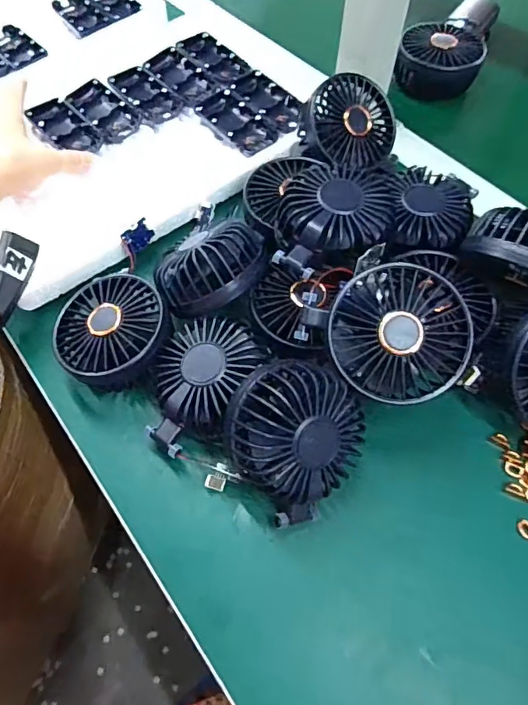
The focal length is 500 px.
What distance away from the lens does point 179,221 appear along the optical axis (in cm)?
45.1

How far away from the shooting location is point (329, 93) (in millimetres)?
446

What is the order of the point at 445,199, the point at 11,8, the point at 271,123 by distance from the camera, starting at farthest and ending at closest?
the point at 11,8, the point at 271,123, the point at 445,199

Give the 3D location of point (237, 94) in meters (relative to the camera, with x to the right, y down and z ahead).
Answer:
(-0.029, -0.272, 0.515)

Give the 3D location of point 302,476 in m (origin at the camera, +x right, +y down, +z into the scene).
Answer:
(0.021, 0.074, 0.314)

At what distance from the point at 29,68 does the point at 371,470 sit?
1.831 feet

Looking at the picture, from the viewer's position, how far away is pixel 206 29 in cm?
57.5

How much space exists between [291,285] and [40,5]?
55.8 cm

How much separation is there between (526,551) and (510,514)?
2.3 centimetres

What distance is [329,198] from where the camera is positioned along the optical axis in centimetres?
36.9

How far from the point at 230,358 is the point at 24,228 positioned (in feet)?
0.909

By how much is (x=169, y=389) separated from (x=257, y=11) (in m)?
1.538

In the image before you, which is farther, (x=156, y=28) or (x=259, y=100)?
(x=156, y=28)

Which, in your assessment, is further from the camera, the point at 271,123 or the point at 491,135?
the point at 491,135

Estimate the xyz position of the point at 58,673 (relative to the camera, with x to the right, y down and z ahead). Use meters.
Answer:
(-0.396, 0.611, 0.959)

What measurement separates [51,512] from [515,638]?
18.71 inches

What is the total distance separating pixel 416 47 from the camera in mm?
552

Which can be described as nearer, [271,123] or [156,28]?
[271,123]

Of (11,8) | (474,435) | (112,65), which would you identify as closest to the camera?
(474,435)

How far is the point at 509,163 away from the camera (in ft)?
3.287

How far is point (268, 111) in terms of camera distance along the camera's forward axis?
19.80 inches

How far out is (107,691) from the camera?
0.940m

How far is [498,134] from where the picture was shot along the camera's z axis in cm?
97.4
